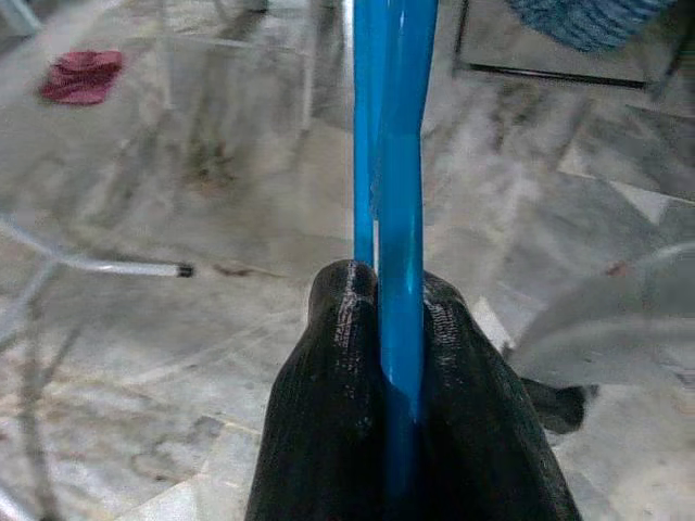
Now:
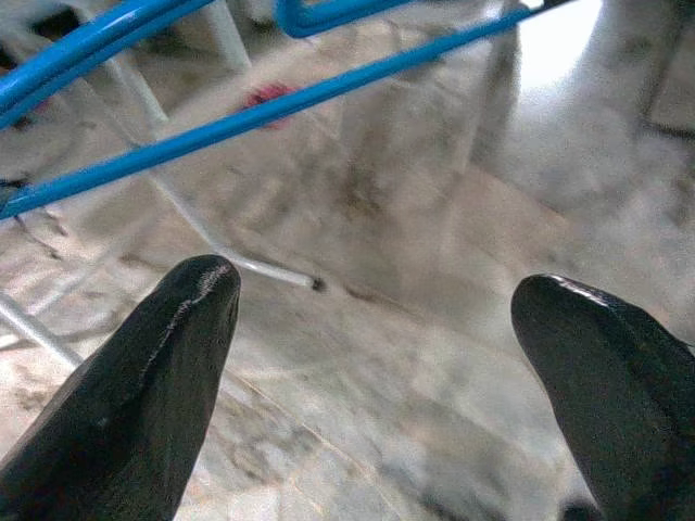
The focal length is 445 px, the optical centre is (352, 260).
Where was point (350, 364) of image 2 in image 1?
[236, 342]
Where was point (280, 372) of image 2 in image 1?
[166, 369]
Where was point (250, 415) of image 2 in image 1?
[143, 420]
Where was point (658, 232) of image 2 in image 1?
[483, 161]
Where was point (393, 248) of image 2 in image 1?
[255, 217]
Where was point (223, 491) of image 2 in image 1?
[132, 503]
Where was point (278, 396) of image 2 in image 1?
[170, 393]
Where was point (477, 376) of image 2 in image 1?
hidden
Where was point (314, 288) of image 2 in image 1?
[182, 275]
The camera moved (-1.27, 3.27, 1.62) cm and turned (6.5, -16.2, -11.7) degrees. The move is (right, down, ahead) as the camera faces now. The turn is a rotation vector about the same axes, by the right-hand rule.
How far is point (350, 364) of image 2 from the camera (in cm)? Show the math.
Same point in image 1: (236, 342)
Lens distortion: small
With the camera's turn undone = (236, 342) rotated by (-6.5, 16.2, 11.7) degrees = (343, 379)
Shift in y = 379 − 364 = 15 px
Pixels from centre = 379 − 260 = 119 px
Depth = (focal length × move down − pixels from centre × move ahead) / shift = (445 × 3.27 − 119 × 1.62) / 15 = (1455.15 − 192.78) / 15 = 1262.37 / 15 = 84.2 cm
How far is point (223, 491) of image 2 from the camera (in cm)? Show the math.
Same point in image 1: (132, 503)
Lens distortion: small
With the camera's turn undone = (132, 503) rotated by (-6.5, 16.2, 11.7) degrees = (218, 505)
Shift in y = 505 − 491 = 14 px
Pixels from centre = 505 − 260 = 245 px
Depth = (focal length × move down − pixels from centre × move ahead) / shift = (445 × 3.27 − 245 × 1.62) / 14 = (1455.15 − 396.9) / 14 = 1058.25 / 14 = 75.6 cm
